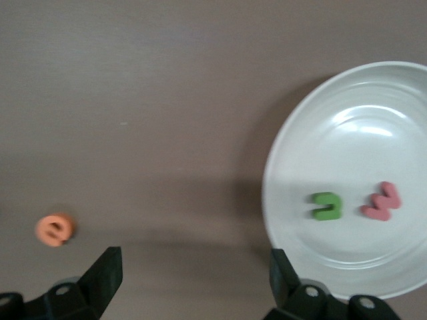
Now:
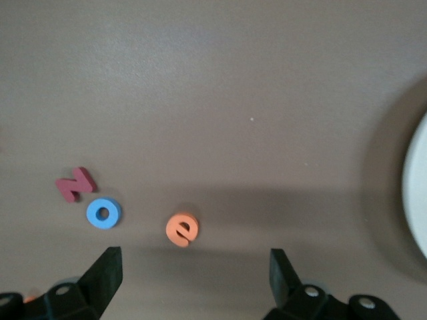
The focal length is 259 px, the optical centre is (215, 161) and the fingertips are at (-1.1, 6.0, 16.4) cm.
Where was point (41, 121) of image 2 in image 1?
out of view
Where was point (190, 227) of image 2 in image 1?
[62, 227]
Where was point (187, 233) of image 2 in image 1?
[60, 232]
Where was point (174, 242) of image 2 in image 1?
[44, 242]
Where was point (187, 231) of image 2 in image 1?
[59, 230]
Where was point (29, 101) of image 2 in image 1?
out of view
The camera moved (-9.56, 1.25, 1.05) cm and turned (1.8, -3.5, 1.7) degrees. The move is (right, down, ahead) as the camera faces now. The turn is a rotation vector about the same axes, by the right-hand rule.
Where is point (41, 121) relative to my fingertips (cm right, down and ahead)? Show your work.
Same point in image 1: out of view, so can't triangulate
Estimated depth ≈ 20.5 cm
Right of the camera ≈ -14.0 cm
Down from the camera ≈ -3.2 cm
Offset = (right, down, depth) - fingertips = (-14.0, -3.2, 20.5) - (-1.1, 6.0, 16.4) = (-12.9, -9.2, 4.1) cm
Between the fingers? no
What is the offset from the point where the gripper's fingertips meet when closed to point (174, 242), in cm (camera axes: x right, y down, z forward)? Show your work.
Same point in image 1: (44, 242)
Lens distortion: small
Corrected for the turn = (44, 242) rotated by (-1.8, 3.5, -1.7) degrees = (67, 253)
Shift in x = 67 - 174 = -107 px
Pixels from centre = 67 - 215 = -148 px
Depth = (focal length * move right - pixels from centre * move ahead) / shift = (259 * (-9.56) - (-148) * 1.05) / (-107) = (-2476.04 - (-155.4)) / (-107) = -2320.64 / (-107) = 21.7 cm
Right of the camera = (x - centre x) * depth / focal length = (174 - 215) * 21.7 / 259 = -3.4 cm
Down from the camera = (y - centre y) * depth / focal length = (242 - 161) * 21.7 / 259 = 6.8 cm
Offset = (right, down, depth) - fingertips = (-3.4, 6.8, 21.7) - (-1.1, 6.0, 16.4) = (-2.3, 0.8, 5.3) cm
Between the fingers? no
